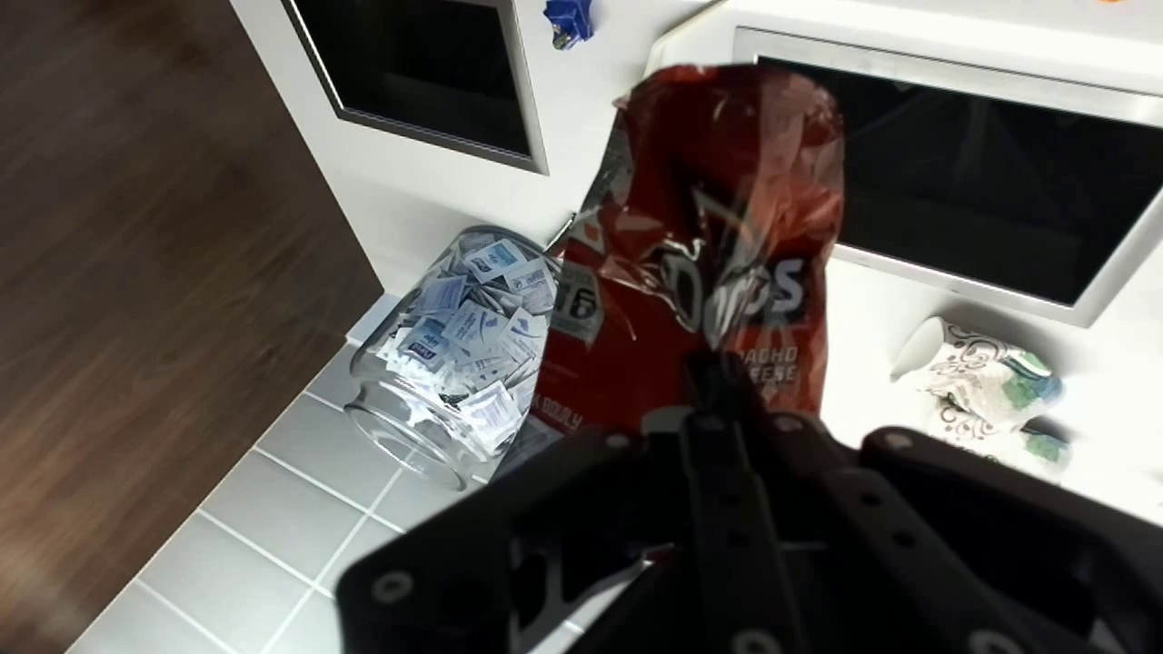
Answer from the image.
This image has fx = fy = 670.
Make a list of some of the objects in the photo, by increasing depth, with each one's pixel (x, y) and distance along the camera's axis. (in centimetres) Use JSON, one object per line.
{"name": "patterned paper cup", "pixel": [1006, 385], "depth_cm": 52.4}
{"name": "glass jar", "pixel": [447, 380], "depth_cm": 70.2}

